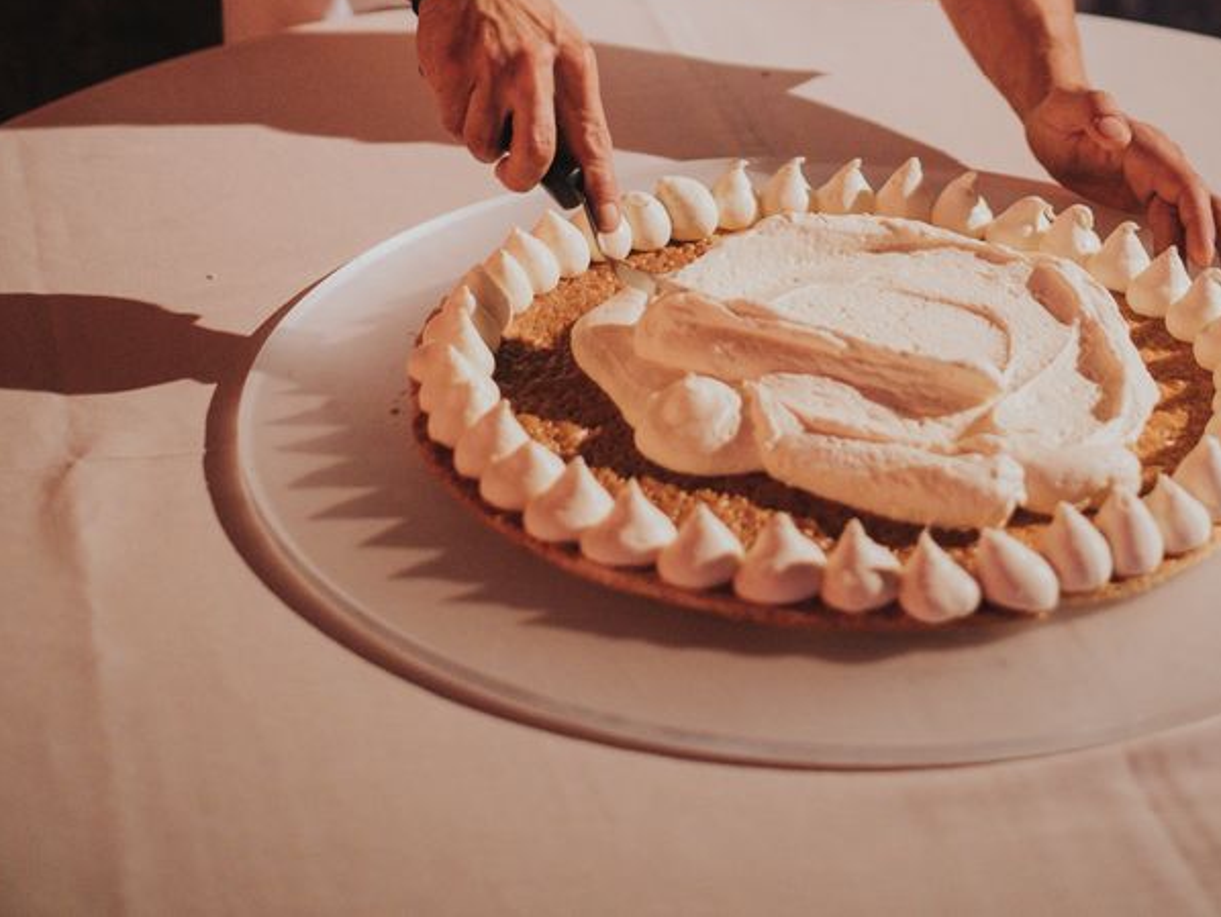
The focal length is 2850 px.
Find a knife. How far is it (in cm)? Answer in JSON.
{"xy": [578, 199], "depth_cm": 160.0}
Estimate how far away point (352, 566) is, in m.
1.358
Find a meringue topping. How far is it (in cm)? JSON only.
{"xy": [883, 370], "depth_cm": 146.0}
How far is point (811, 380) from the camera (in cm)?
145.7
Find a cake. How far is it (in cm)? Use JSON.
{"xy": [850, 399], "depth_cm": 144.7}
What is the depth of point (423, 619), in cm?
132.4
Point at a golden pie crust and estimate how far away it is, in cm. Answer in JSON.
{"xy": [758, 497], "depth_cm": 139.8}
